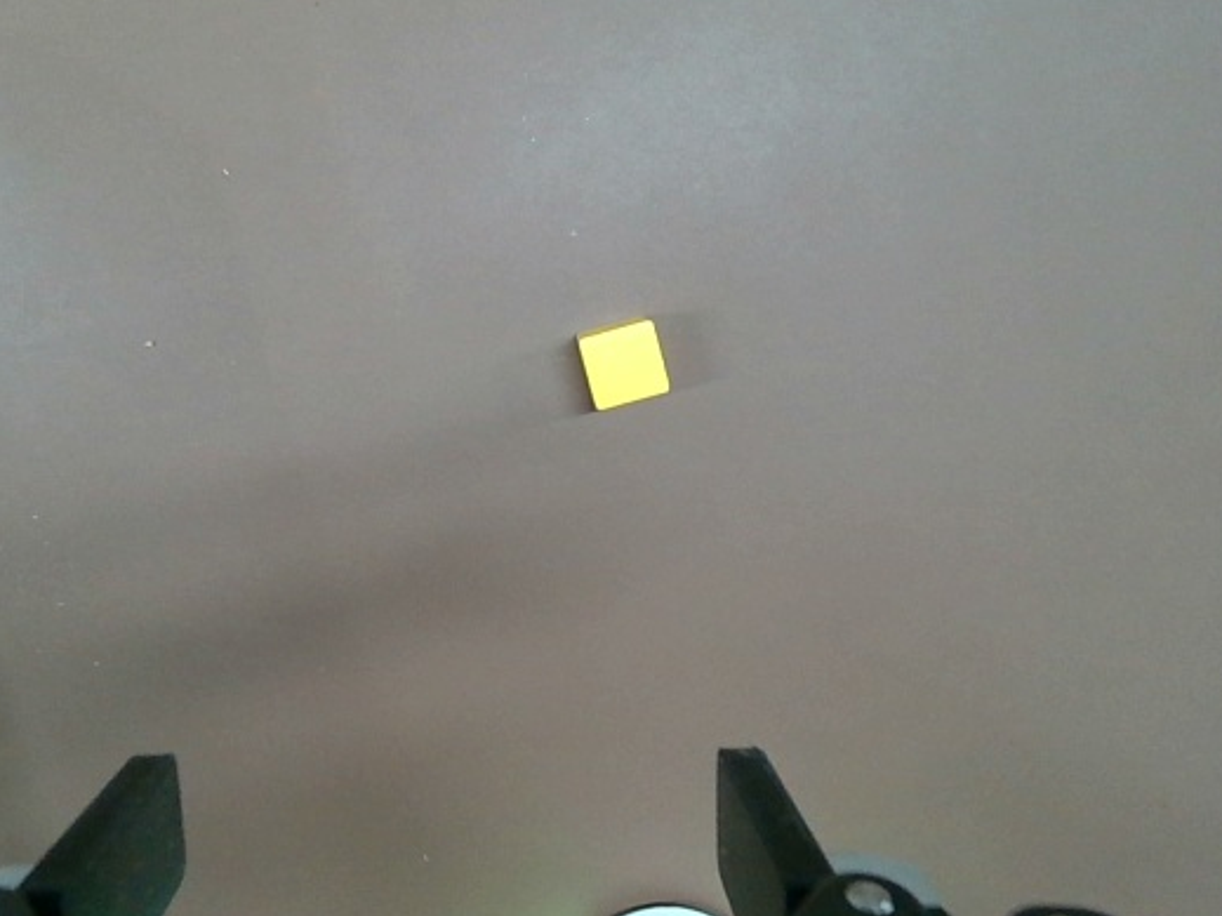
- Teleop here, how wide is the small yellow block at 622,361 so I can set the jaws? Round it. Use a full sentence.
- The small yellow block at 622,361 is approximately 5 centimeters in width.
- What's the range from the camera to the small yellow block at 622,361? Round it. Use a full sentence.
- The small yellow block at 622,361 sits 61 centimeters from the camera.
